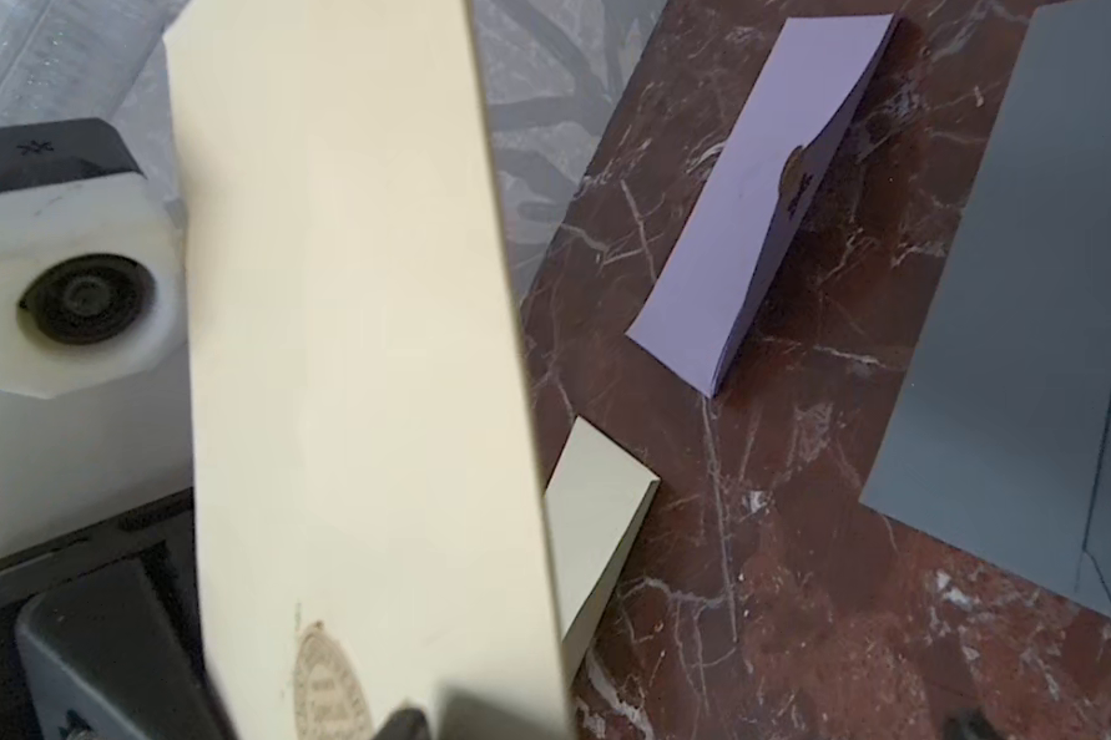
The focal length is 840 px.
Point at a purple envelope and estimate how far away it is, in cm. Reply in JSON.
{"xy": [809, 85], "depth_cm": 49.8}
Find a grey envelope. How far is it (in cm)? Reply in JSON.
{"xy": [1034, 427], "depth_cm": 29.7}
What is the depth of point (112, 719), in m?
0.146
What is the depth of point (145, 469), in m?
0.189
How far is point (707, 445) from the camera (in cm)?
44.0
